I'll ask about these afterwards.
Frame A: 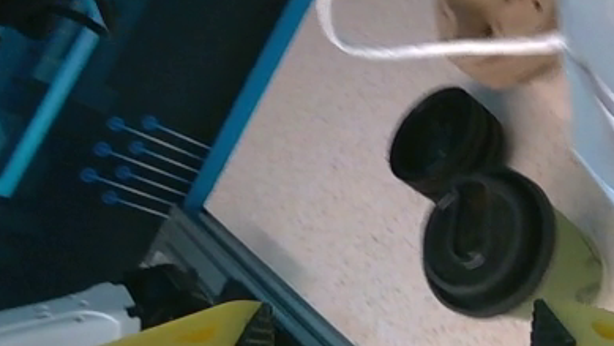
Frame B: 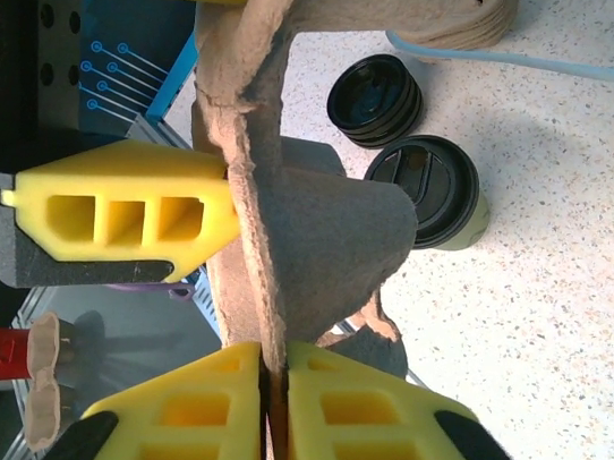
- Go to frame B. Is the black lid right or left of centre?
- Right.
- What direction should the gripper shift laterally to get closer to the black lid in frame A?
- Right.
